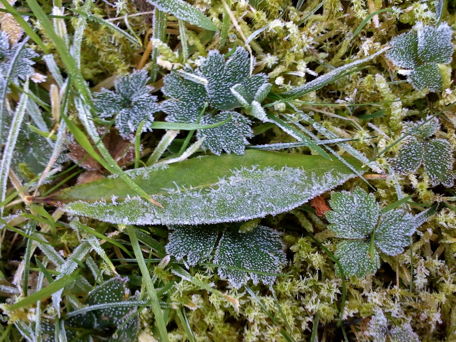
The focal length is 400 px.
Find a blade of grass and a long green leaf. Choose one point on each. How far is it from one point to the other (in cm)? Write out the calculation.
Blade of grass: at (45, 291), depth ≈ 10.5 cm
Long green leaf: at (208, 189), depth ≈ 10.7 cm
Difference across the image ≈ 5.1 cm
Depth difference = 10.7 - 10.5 = 0.2 cm
Total distance = √(difference across the image² + depth difference²) = √(5.1² + 0.2²) = 5.1 cm
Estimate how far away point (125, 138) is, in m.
0.113
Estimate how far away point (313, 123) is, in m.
0.111
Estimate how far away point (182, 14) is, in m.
0.109
